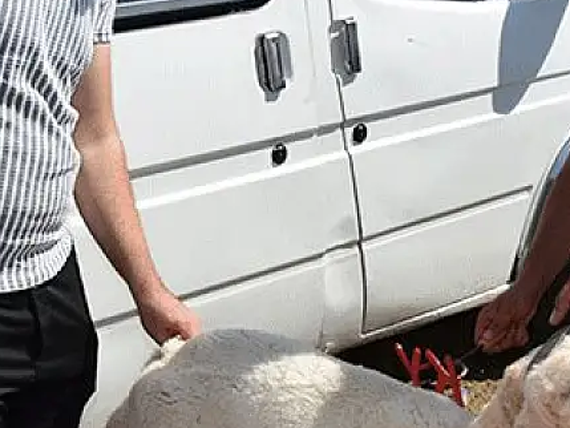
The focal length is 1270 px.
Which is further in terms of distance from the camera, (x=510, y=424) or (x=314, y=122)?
(x=314, y=122)

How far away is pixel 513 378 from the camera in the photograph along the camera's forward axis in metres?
2.29

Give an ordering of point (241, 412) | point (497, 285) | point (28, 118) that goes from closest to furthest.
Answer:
point (28, 118) → point (241, 412) → point (497, 285)

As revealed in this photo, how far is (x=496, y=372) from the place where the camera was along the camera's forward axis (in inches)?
195

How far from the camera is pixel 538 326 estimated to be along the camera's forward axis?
5247mm

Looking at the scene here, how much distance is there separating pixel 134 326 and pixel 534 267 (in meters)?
1.31

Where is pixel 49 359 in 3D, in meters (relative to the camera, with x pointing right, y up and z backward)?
(-0.45, -0.28, -2.42)

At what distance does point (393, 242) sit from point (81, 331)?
6.15 feet

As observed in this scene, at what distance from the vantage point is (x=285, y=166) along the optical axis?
3.84m

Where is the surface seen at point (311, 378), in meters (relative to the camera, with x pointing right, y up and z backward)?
(0.06, -0.34, -2.63)

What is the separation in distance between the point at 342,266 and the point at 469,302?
719mm

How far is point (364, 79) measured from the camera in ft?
13.1

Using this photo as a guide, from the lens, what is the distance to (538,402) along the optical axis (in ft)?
7.07

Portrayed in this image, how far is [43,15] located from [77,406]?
0.86m

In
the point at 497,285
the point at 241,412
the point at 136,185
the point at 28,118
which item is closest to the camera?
the point at 28,118

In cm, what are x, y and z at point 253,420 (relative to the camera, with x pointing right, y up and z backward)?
(-6, -42, -258)

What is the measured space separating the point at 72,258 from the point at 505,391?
0.88 m

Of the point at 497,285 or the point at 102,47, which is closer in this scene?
the point at 102,47

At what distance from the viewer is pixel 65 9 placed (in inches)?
87.6

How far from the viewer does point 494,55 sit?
14.4 feet

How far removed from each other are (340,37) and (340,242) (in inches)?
25.6

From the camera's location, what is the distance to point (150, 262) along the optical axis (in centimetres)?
274

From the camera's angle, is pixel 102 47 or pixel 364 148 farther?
pixel 364 148
